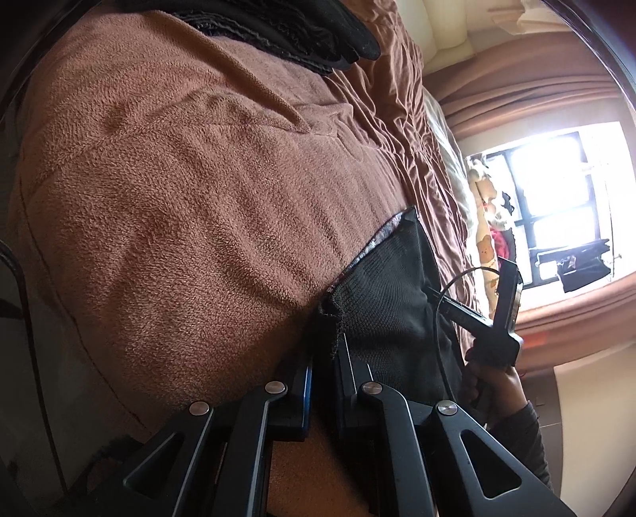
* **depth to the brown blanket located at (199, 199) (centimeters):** 8.9
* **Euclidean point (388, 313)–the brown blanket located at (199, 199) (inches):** 6.3
